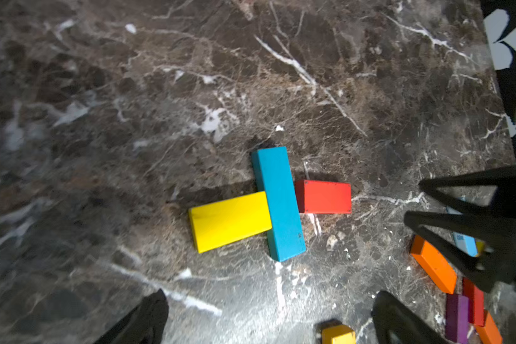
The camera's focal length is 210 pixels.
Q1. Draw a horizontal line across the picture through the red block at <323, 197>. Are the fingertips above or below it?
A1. below

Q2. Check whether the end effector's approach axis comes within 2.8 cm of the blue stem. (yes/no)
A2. yes

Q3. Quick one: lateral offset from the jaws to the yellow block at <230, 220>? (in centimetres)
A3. 2.7 cm to the left

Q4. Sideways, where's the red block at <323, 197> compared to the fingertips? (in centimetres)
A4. 5.6 cm to the right

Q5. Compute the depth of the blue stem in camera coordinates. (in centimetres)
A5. 17.9 cm

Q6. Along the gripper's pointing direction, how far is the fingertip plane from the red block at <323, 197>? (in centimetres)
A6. 11.2 cm

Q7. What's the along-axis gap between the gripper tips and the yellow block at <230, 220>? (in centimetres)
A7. 6.7 cm

